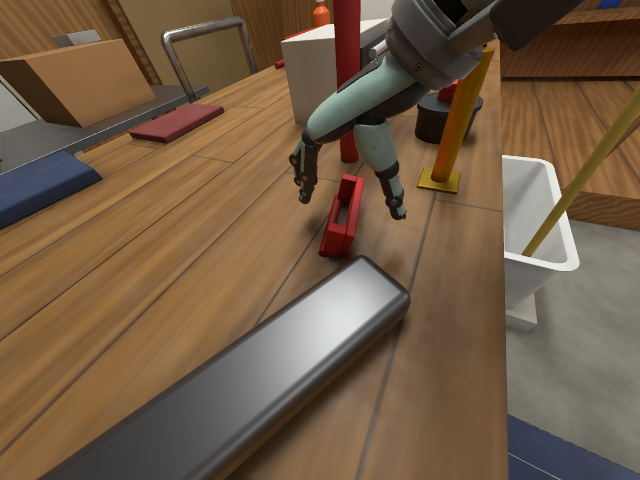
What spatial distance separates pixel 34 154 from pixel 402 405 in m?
1.309

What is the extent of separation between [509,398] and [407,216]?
903 mm

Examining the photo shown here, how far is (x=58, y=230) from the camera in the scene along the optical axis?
38.1 centimetres

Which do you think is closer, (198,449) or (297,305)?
(198,449)

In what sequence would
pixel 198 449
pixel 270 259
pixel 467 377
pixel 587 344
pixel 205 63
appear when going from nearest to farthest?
1. pixel 198 449
2. pixel 467 377
3. pixel 270 259
4. pixel 587 344
5. pixel 205 63

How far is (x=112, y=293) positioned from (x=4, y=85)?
214.7cm

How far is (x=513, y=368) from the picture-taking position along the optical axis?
32.40 inches

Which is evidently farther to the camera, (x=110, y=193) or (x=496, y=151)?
(x=110, y=193)

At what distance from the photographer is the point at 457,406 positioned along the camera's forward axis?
0.169 m

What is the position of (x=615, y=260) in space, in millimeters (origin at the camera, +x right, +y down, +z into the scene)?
(1386, 96, 1056)

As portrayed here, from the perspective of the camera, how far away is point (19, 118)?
54.59 inches

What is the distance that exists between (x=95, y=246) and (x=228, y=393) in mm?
347

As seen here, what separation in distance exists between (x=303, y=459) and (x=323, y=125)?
0.828ft

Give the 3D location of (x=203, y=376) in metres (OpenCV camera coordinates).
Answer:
(-0.086, 0.101, 0.166)

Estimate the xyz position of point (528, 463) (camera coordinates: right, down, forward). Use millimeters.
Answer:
(502, 538, 542)

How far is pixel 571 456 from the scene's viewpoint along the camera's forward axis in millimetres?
575

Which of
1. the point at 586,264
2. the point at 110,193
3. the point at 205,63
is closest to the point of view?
the point at 110,193

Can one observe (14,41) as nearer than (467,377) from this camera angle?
No

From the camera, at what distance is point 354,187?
0.308m

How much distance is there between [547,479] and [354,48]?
3.130 feet

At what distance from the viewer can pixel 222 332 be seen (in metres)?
0.228

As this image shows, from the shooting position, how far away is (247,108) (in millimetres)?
707

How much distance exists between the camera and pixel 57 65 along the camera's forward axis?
32.95 inches
